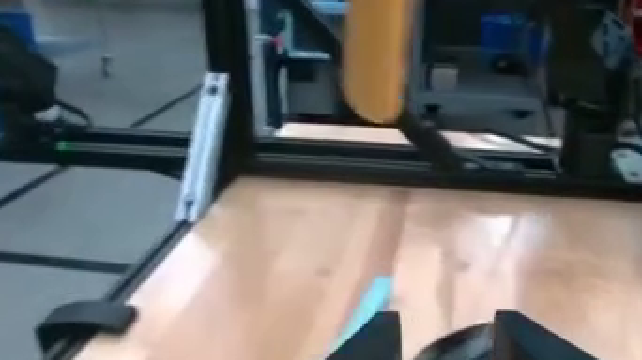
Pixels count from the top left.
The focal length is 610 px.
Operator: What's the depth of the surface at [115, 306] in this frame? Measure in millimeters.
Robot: Maybe 421mm.
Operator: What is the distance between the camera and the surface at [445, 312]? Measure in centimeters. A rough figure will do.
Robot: Approximately 41cm.
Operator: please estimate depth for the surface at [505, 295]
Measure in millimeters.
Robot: About 426mm.
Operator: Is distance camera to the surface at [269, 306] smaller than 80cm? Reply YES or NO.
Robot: YES
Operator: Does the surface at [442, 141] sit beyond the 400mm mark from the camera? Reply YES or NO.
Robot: YES
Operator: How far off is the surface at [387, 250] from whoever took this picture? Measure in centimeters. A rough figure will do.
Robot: Looks like 50cm.
